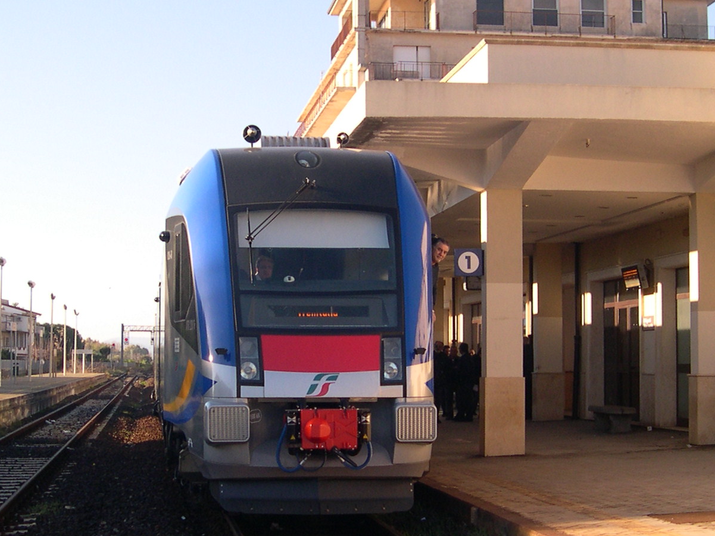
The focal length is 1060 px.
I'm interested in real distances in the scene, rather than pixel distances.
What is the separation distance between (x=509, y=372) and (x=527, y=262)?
28.2 ft

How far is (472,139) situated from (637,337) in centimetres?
670

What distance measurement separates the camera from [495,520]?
29.6 ft

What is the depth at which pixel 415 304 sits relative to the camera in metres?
9.10

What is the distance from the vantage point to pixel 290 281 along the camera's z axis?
8.99 metres

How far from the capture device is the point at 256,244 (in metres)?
9.07

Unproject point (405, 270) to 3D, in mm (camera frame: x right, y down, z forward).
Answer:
(402, 25, 9167)

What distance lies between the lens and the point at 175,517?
1086cm

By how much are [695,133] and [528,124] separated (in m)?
2.29

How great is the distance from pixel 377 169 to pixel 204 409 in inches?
106

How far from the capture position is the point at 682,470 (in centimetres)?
1229

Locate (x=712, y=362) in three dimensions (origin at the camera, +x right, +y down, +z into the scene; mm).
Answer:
(4907, 1311, 15180)

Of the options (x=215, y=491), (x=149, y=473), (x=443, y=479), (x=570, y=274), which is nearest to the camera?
(x=215, y=491)

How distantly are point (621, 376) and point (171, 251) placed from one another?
12.3 m

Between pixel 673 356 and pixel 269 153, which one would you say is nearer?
pixel 269 153

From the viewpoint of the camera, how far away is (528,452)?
14.8 metres

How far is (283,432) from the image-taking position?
28.0 feet

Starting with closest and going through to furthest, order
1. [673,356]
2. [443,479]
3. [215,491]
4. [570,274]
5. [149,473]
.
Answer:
[215,491] → [443,479] → [149,473] → [673,356] → [570,274]

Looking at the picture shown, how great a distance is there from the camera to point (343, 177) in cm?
946

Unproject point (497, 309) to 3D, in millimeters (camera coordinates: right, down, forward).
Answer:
(1885, 554, 14563)

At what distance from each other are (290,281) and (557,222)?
10.6 m

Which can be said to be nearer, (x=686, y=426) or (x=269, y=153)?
(x=269, y=153)

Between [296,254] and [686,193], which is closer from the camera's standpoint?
[296,254]
